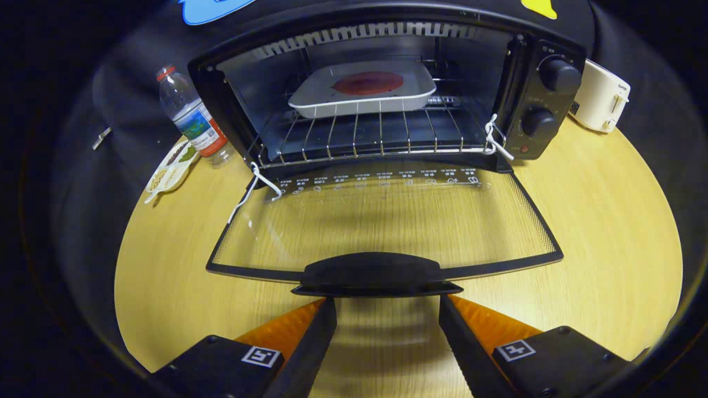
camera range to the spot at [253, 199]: 10.0 inches
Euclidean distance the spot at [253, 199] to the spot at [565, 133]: 19.4 inches
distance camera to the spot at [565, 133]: 9.2 inches
